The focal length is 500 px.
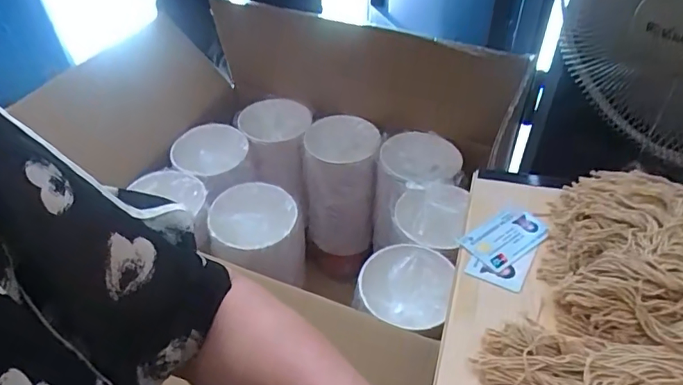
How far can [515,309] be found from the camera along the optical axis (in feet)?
1.54

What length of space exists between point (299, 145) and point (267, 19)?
0.923ft

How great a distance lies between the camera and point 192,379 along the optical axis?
35.5 cm

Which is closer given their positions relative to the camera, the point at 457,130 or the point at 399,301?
the point at 399,301

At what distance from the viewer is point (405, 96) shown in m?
1.08

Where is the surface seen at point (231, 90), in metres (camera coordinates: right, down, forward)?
(-0.289, -0.267, 1.306)

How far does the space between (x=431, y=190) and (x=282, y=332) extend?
0.72 metres

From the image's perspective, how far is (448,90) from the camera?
1.01 meters

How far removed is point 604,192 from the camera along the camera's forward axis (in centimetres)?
51.1

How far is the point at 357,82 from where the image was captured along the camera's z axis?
1120 millimetres

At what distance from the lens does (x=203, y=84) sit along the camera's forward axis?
132.7cm

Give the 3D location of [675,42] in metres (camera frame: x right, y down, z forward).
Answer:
(0.419, -0.188, 0.624)

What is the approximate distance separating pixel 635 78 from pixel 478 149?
39.4 centimetres

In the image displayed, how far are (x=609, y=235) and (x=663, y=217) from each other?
50mm

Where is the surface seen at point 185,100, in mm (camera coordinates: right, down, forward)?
(-430, -254, 1373)

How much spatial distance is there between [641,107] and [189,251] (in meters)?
0.72

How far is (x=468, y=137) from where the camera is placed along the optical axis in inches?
42.74

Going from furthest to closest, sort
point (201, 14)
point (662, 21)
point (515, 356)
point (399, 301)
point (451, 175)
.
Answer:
1. point (201, 14)
2. point (451, 175)
3. point (399, 301)
4. point (662, 21)
5. point (515, 356)

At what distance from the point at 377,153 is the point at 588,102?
1.365 ft

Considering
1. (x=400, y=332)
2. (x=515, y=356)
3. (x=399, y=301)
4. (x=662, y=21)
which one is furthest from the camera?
(x=399, y=301)

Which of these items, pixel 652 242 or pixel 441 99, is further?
pixel 441 99

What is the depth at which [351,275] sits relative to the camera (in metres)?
1.30

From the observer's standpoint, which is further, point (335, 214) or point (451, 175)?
point (335, 214)
